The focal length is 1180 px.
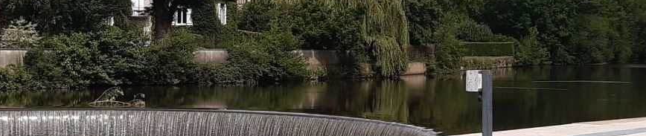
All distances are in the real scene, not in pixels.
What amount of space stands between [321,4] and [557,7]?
22789 mm

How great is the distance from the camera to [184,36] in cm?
3856

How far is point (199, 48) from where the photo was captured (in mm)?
40790

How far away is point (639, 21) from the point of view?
68.6m

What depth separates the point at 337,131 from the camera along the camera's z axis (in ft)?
60.4

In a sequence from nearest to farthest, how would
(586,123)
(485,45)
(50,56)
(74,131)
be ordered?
(586,123) < (74,131) < (50,56) < (485,45)

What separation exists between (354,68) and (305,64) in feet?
8.70

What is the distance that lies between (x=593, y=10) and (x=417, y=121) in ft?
146

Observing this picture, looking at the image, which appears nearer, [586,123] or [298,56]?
[586,123]

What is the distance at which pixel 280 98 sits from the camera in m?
31.8

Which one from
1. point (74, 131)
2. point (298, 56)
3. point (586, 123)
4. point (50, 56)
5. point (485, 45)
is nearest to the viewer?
point (586, 123)

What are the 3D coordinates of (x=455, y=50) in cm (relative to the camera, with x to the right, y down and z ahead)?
(549, -75, 5050)

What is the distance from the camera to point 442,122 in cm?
2292

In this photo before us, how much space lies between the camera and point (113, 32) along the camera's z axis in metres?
36.4

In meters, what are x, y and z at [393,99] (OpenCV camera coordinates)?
(1.81, 0.84, 31.15)

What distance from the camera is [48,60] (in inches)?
1362

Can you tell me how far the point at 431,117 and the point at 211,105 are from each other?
618 centimetres

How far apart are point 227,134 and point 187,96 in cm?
1201

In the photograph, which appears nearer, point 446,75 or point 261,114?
point 261,114

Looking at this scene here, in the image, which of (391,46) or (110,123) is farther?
(391,46)

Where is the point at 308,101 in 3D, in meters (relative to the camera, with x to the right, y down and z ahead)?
(-0.38, 0.86, 30.44)

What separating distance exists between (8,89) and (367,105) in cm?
1087

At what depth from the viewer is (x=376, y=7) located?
4292 centimetres
